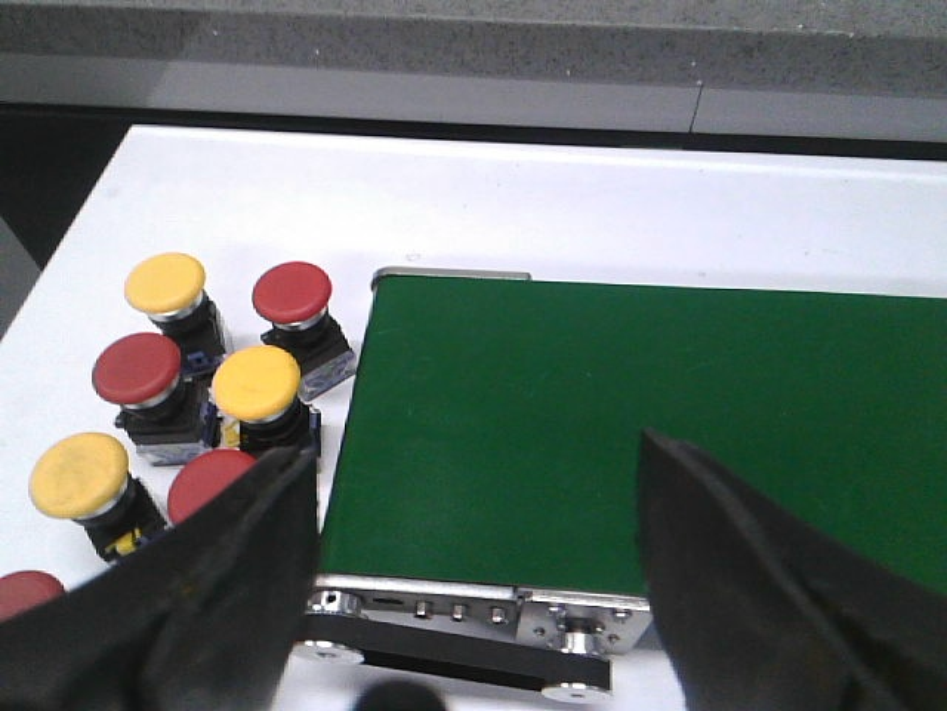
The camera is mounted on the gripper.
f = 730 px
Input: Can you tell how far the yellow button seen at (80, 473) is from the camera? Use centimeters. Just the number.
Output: 30
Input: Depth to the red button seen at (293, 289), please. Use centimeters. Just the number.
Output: 36
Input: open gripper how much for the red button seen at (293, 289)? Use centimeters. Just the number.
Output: 4
